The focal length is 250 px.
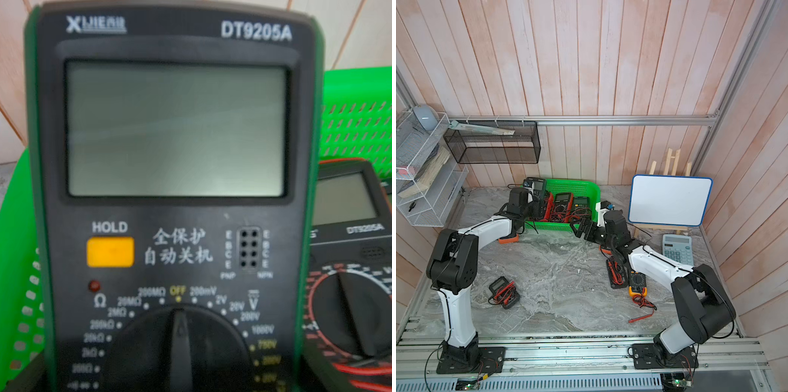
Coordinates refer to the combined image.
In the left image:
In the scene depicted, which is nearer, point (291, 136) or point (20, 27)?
point (291, 136)

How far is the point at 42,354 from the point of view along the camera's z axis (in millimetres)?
76

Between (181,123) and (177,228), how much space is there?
0.026 metres

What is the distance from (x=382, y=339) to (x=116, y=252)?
0.520ft

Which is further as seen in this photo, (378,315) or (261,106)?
(378,315)

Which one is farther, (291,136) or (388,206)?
(388,206)

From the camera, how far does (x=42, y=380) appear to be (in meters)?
0.071

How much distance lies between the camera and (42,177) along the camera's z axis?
63 millimetres

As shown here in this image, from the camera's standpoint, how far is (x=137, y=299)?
0.067 m

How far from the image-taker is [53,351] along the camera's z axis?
0.217ft

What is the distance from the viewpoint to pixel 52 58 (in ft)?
0.200

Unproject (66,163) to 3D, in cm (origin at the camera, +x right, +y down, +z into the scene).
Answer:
(-3.4, -0.8, 6.4)

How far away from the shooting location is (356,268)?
0.548 ft

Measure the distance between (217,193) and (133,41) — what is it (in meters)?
0.042

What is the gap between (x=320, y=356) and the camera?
0.083m

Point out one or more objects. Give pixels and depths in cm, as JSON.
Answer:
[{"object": "dark multimeter", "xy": [174, 208], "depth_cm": 6.7}]

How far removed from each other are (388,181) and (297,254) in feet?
0.676

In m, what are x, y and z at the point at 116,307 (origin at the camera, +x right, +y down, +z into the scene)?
(-0.022, 0.029, 0.066)
